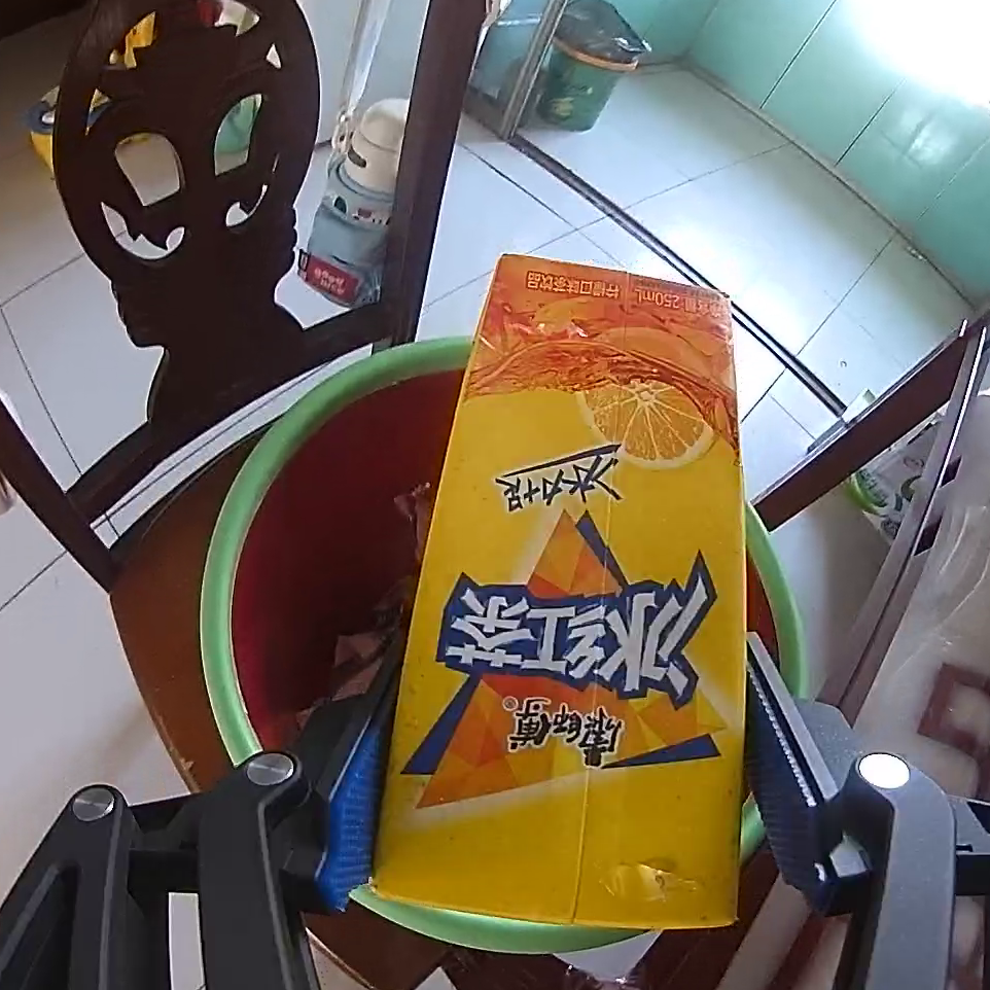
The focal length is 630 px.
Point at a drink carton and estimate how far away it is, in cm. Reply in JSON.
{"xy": [577, 621], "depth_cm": 9.7}
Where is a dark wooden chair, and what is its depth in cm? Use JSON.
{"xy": [166, 137], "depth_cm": 24.2}
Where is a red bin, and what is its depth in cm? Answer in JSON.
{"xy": [291, 552], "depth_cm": 26.2}
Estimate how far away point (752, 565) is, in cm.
28.6
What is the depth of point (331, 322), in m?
0.47
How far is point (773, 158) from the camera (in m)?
2.12
